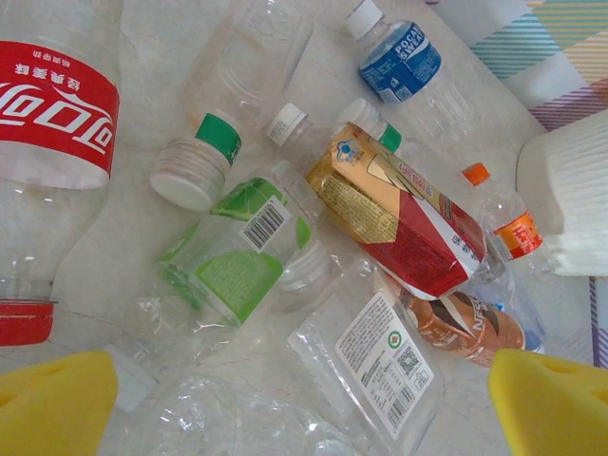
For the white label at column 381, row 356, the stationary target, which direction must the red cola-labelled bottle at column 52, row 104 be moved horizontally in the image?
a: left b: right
b: right
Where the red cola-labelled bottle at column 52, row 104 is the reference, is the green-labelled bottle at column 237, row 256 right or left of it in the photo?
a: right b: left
a: right
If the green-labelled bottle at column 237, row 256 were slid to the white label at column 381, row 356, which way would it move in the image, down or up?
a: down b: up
a: down
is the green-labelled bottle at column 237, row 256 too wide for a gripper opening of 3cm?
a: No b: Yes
b: Yes
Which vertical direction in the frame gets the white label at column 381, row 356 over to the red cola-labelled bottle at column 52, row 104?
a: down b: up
b: up
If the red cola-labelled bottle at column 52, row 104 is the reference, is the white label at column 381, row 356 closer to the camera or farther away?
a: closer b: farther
b: farther
